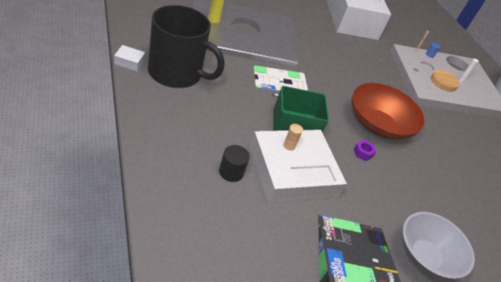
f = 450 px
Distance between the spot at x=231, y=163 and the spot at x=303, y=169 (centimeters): 9.3
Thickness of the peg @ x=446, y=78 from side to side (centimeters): 4.9
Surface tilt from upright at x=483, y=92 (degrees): 90
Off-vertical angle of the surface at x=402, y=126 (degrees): 58
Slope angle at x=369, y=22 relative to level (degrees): 90
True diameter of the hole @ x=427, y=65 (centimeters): 2.6
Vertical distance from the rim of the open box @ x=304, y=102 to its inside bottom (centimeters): 4.3
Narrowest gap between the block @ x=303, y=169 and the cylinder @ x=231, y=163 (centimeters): 1.8
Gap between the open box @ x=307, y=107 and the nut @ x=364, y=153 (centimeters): 5.2
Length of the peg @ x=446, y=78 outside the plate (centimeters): 1.0
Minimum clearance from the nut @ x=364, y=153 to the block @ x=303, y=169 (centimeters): 5.9
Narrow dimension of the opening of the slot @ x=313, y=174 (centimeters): 2.6
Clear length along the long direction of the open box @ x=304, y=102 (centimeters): 6.3
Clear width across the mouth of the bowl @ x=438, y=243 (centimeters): 8.1
